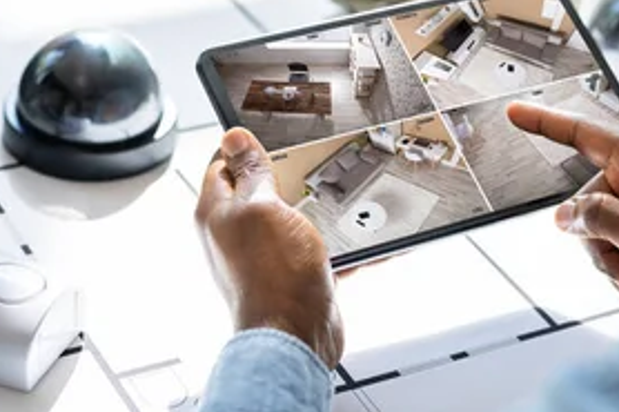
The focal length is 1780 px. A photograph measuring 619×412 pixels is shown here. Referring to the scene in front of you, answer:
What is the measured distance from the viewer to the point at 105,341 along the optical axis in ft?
3.48

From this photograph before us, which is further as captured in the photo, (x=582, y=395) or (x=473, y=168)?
(x=473, y=168)

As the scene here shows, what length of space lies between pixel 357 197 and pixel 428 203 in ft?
0.15

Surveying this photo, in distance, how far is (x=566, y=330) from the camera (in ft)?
3.57

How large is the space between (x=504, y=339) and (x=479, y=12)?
0.76 ft

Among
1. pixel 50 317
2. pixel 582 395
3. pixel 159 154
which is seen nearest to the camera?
pixel 582 395

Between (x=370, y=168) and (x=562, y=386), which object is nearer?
(x=562, y=386)

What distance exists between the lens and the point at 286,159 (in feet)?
3.52

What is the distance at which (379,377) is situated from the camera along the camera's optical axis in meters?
1.04

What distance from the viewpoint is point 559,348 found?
1.07 m

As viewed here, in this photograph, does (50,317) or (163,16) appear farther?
(163,16)

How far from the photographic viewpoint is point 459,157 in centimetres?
111

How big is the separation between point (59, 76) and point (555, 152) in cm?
33

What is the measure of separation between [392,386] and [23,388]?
0.70 feet

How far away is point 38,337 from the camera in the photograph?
1008 mm

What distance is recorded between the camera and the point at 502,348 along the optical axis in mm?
1071

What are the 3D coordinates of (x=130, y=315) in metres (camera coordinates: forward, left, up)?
(1.08, 0.11, -0.07)

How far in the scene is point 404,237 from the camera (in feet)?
3.49

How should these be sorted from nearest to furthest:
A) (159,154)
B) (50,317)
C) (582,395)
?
1. (582,395)
2. (50,317)
3. (159,154)

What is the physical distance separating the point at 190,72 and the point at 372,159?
0.27m

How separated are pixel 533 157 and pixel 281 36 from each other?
0.58 feet

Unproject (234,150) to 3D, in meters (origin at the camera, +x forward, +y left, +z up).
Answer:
(1.06, 0.04, 0.03)

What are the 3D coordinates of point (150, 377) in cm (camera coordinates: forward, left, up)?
(104, 9, -10)
